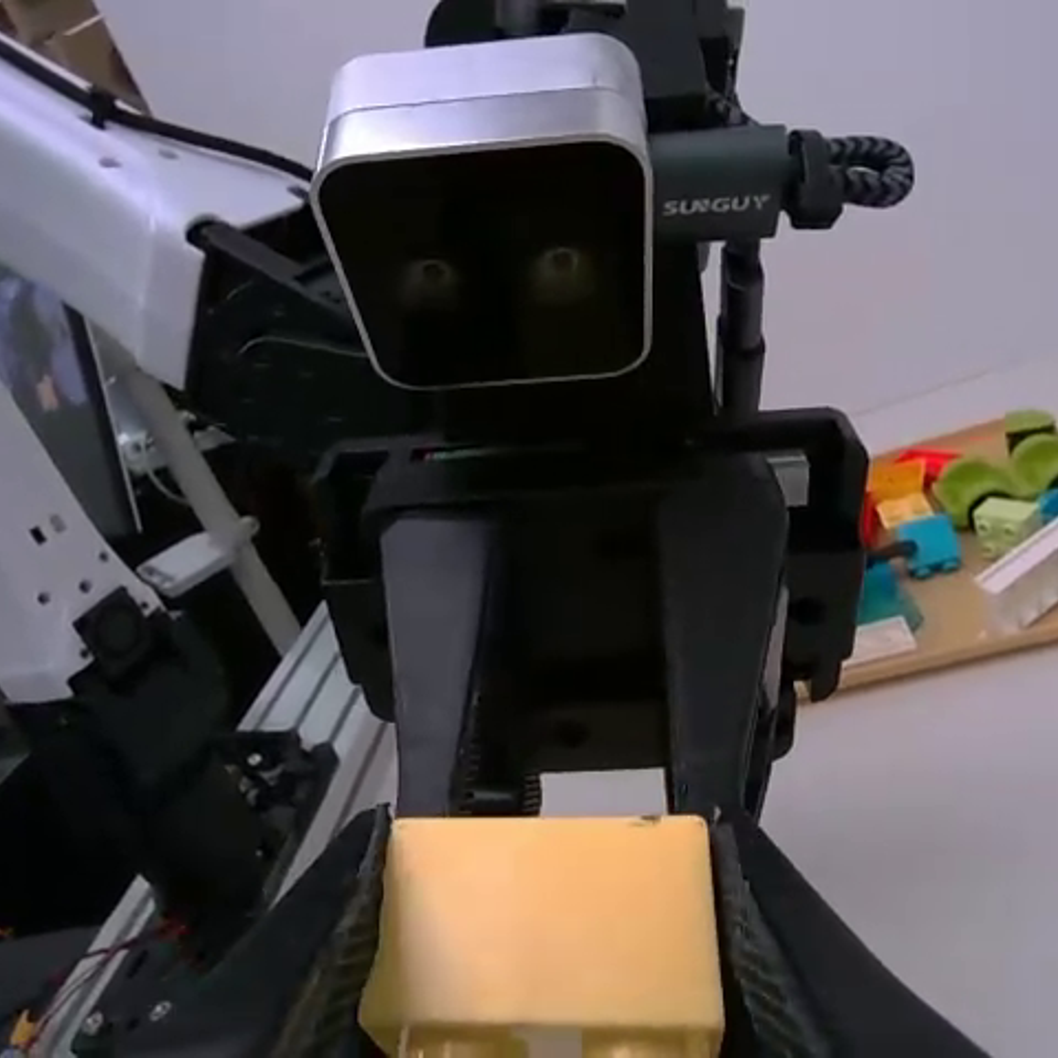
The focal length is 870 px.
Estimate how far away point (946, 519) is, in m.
0.537
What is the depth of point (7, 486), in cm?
36.3
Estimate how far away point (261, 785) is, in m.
0.526
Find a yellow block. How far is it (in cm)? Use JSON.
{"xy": [534, 935], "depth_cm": 7.8}
